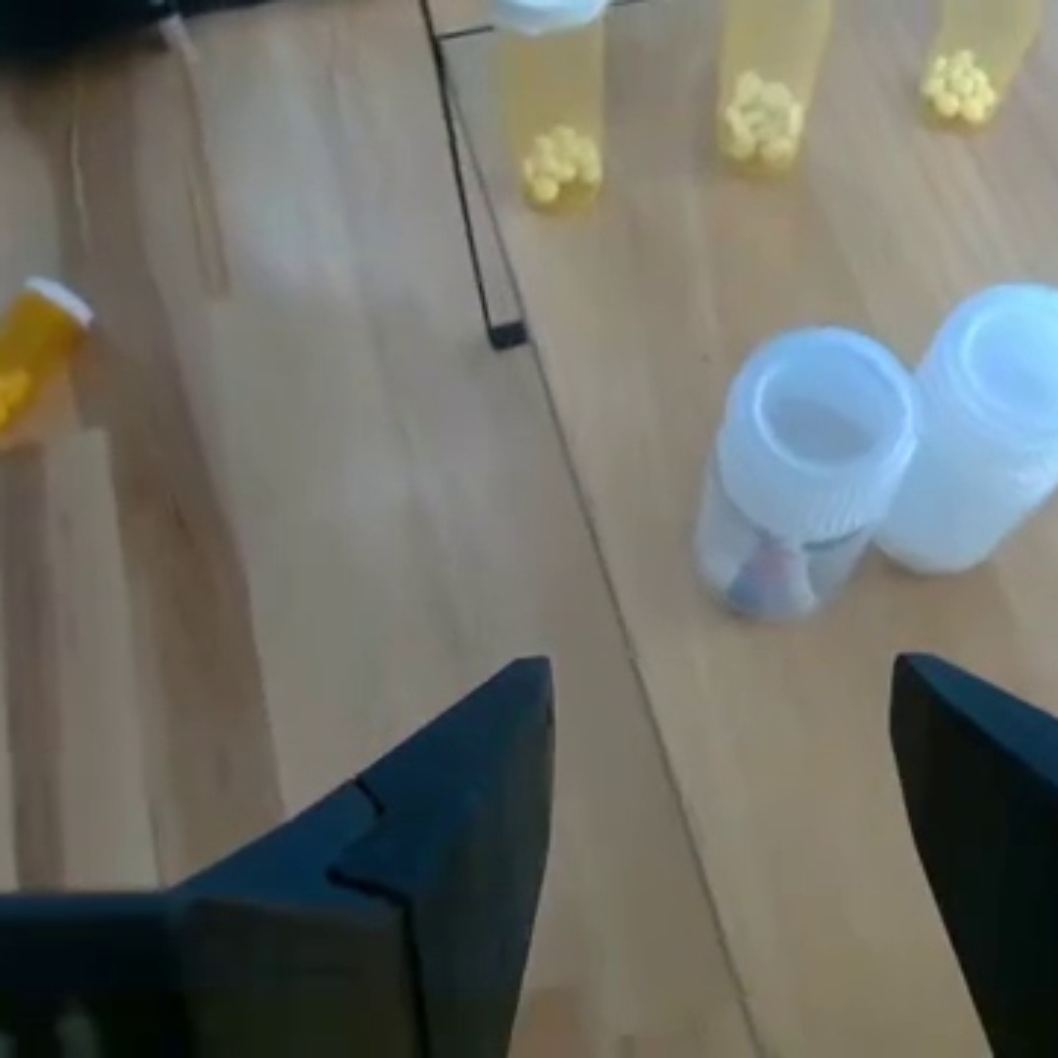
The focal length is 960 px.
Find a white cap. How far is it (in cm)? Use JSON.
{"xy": [815, 445], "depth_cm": 15.1}
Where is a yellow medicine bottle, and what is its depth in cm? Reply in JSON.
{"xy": [548, 130], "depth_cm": 22.6}
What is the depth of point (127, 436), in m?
0.38
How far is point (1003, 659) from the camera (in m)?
0.20
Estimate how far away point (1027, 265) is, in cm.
24.2
